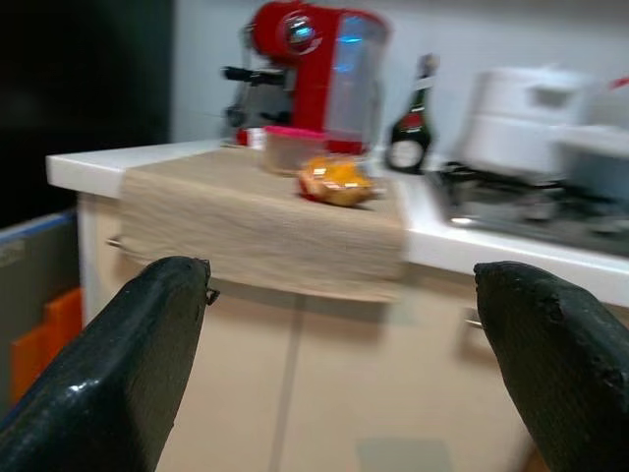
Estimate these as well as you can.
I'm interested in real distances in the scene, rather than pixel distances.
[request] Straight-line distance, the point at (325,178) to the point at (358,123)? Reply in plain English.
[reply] A straight line from the point at (325,178) to the point at (358,123) would be 15 in long.
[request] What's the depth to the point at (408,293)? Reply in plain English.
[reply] The photo places the point at (408,293) at a depth of 16 in.
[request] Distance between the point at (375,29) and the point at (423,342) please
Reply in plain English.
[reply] In the real scene, the point at (375,29) and the point at (423,342) are separated by 22 in, point to point.
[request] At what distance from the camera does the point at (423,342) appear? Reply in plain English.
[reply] The point at (423,342) lies at roughly 17 in from the camera.
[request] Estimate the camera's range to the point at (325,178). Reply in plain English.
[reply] From where the picture was taken, the point at (325,178) is about 16 in away.
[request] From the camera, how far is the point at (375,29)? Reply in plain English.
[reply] The camera sees the point at (375,29) at a depth of 28 in.
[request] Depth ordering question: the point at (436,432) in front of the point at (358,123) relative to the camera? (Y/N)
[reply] Y.
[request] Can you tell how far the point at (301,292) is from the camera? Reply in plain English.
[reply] The distance from the camera to the point at (301,292) is 16 in.
